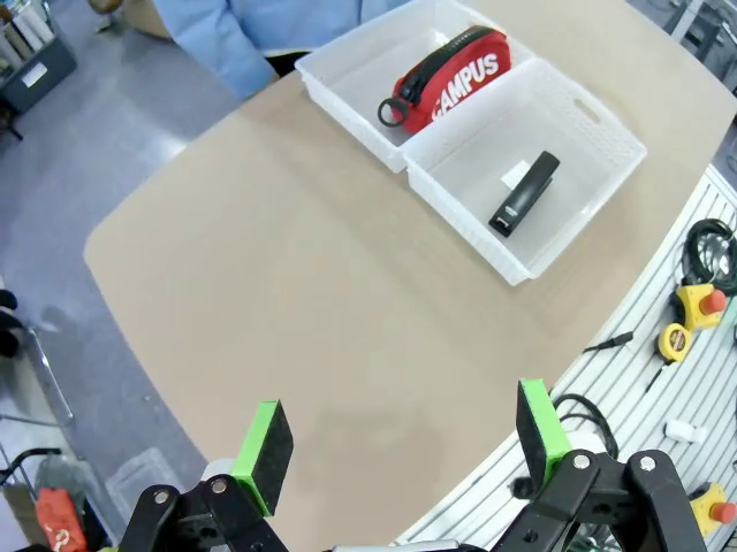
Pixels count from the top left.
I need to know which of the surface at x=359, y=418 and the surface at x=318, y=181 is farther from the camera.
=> surface at x=318, y=181
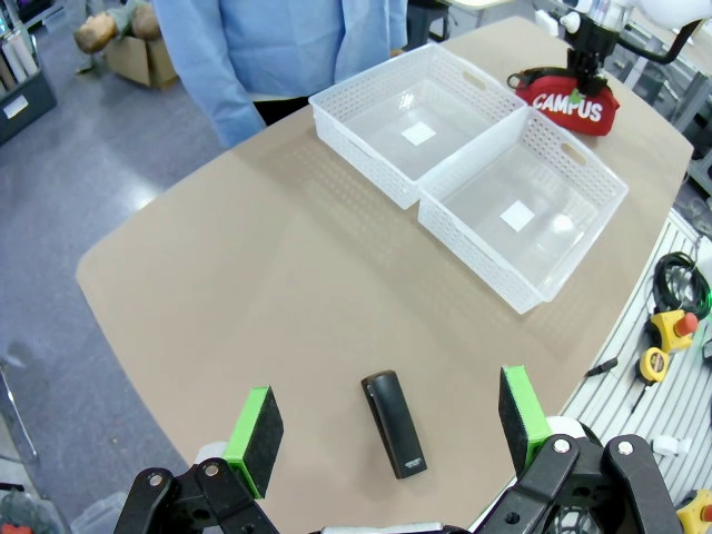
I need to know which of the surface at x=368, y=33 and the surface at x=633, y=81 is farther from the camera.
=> surface at x=633, y=81
